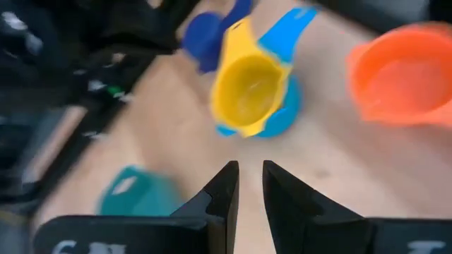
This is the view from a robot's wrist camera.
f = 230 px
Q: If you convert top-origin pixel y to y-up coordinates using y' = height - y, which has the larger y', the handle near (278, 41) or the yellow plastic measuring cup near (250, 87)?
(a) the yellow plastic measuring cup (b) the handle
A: (b)
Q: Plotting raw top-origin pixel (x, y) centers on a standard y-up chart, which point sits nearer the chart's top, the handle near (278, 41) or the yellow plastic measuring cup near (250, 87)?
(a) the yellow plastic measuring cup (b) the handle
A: (a)
